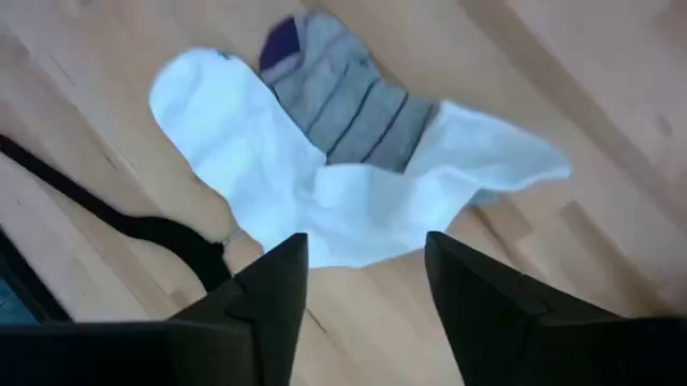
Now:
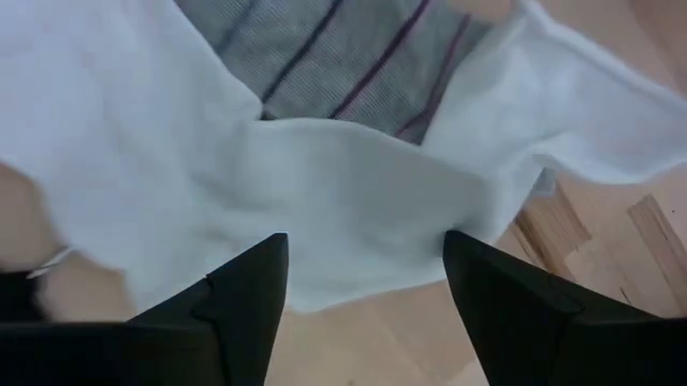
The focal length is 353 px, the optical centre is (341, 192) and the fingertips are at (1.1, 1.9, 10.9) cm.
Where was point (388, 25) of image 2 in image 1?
[385, 116]
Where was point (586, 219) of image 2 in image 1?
[529, 218]
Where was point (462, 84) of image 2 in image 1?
[423, 143]
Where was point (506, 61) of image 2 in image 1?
[444, 131]
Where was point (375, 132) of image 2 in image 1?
[382, 169]
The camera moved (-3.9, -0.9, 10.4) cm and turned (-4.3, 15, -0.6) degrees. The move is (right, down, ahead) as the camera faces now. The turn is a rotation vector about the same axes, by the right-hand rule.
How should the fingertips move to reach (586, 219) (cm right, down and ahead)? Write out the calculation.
Match in image 1: (529, 218)
Lens distortion: small
With the camera's turn undone = (529, 218) rotated by (4.3, -15, 0.6) degrees = (422, 191)
Disparity in x = 422 − 586 = -164 px
Pixels from centre = 422 − 341 = 81 px
Depth = (focal length × move right − pixels from centre × move ahead) ÷ disparity = (353 × (-3.9) − 81 × 10.4) ÷ (-164) = (-1376.7 − 842.4) ÷ (-164) = -2219.1 ÷ (-164) = 13.5 cm
Right of the camera = (x − centre x) × depth ÷ focal length = (586 − 341) × 13.5 ÷ 353 = 9.4 cm
Down from the camera = (y − centre y) × depth ÷ focal length = (219 − 192) × 13.5 ÷ 353 = 1.0 cm
From the fingertips = (right, down, depth) − fingertips = (9.4, 1.0, 13.5) − (1.1, 1.9, 10.9) = (8.3, -0.9, 2.6) cm
Would closing now pinch that exact spot? no
